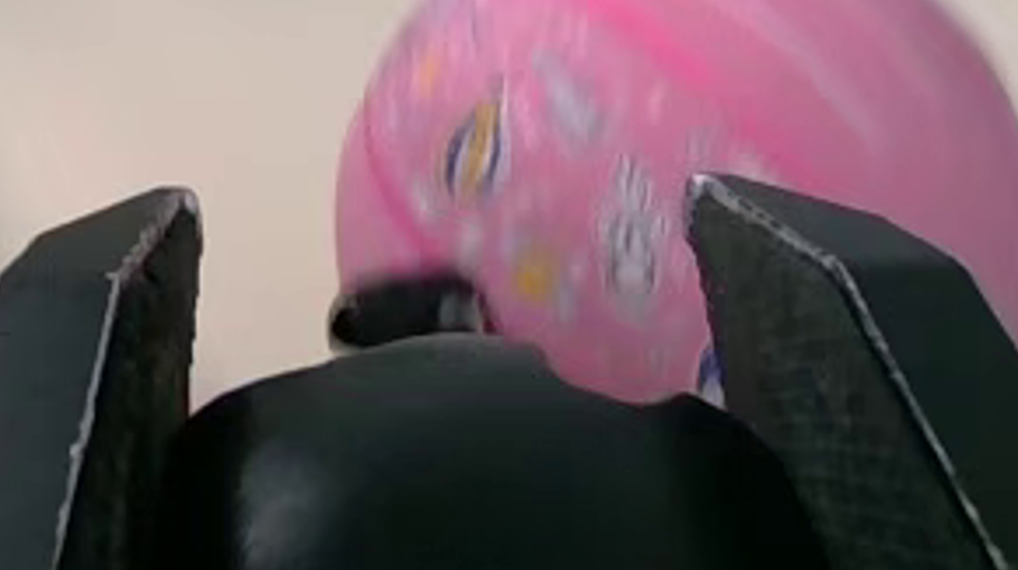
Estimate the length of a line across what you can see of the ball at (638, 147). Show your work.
Real size: about 15.5 cm
Edge pixels: (337, 192), (1002, 93)
Size in the image = sqrt((1002 - 337)^2 + (192 - 93)^2) = 672 px
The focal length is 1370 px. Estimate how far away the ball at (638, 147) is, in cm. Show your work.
Depth = focal length * real size / size in the image = 1370 * 15.5 / 672 = 31.6 cm
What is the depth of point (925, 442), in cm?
6.5
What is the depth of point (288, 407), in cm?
8.5
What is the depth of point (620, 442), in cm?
8.2
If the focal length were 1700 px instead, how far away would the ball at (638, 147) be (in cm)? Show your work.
Depth = focal length * real size / size in the image = 1700 * 15.5 / 672 = 39.2 cm
